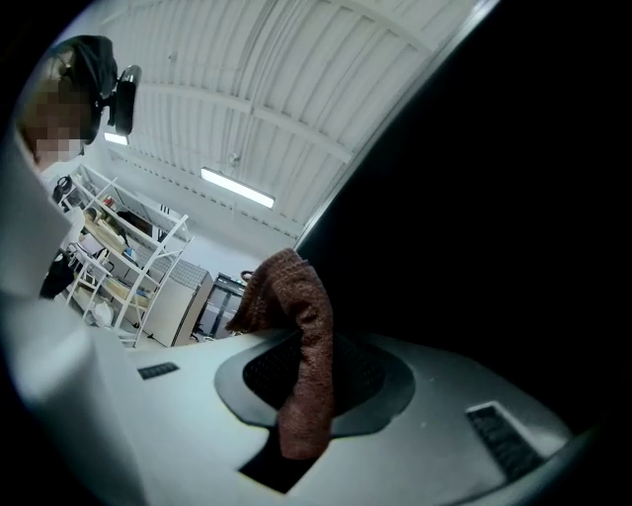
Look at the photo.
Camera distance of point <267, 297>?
Approximately 0.3 feet
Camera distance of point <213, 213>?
Approximately 8.3 feet
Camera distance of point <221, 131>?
Approximately 4.9 feet
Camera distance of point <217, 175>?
Approximately 5.3 feet
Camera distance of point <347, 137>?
Approximately 4.7 feet
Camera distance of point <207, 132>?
Approximately 4.9 feet
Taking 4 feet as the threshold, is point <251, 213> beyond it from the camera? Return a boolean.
True
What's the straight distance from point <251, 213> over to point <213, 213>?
Approximately 2.6 feet
